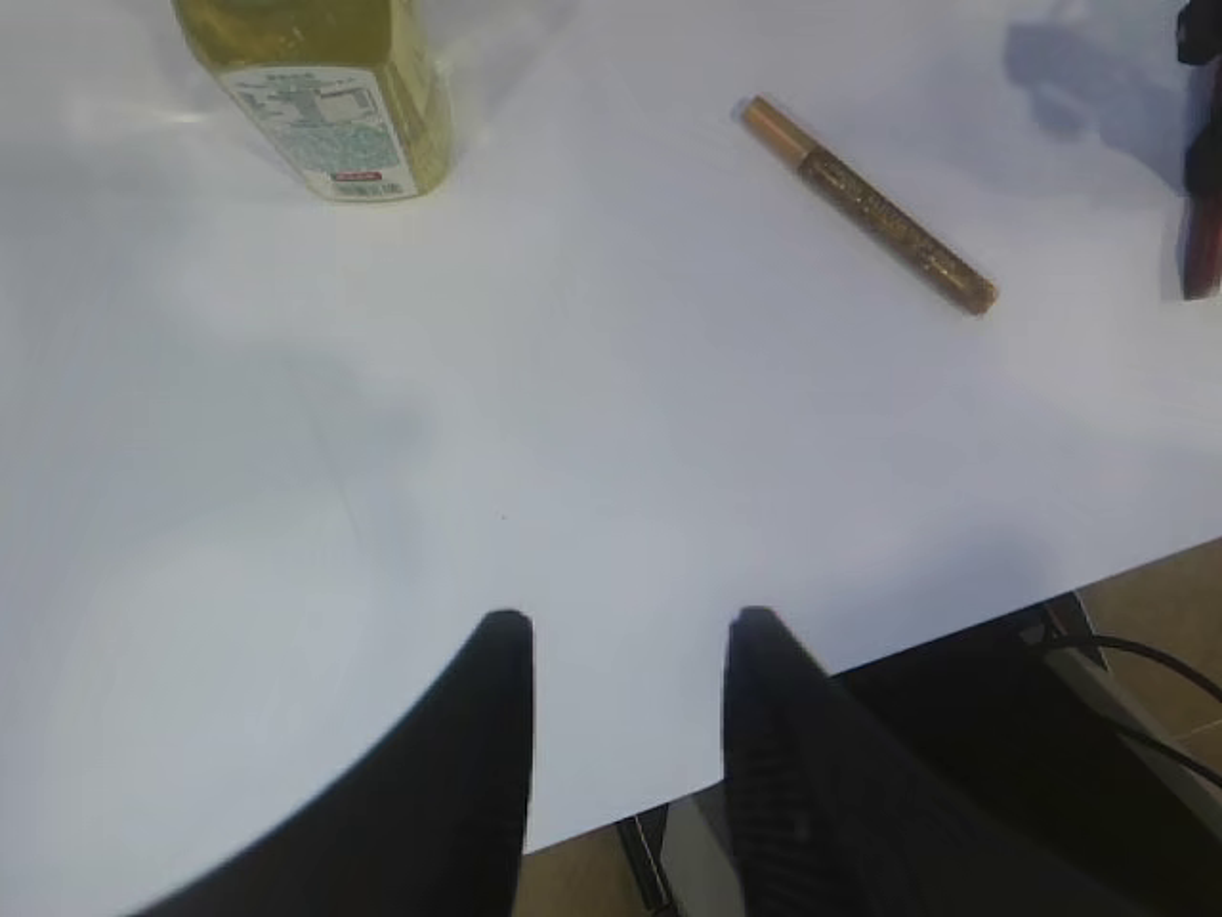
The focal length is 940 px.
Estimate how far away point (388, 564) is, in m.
0.385
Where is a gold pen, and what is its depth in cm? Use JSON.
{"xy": [799, 151], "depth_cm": 38.6}
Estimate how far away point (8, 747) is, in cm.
37.4
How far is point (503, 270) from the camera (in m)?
0.393
